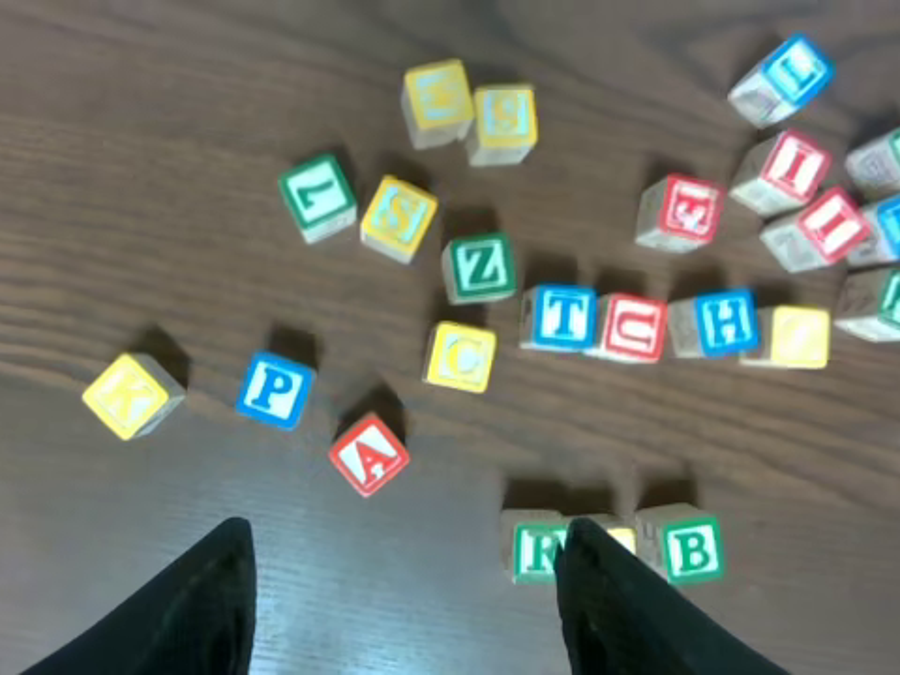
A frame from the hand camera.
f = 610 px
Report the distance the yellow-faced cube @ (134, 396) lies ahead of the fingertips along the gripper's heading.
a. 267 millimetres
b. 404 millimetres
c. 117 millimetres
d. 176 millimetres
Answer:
d.
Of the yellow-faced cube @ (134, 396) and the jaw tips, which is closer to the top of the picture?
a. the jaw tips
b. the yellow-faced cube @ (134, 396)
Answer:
b.
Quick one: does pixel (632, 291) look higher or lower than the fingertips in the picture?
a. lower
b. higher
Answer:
b.
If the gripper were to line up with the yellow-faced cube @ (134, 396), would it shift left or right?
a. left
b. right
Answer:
a.
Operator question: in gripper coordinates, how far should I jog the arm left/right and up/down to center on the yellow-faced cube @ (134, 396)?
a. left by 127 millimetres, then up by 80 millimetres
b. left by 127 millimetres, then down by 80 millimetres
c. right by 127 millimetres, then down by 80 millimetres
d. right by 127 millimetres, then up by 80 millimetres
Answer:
b.
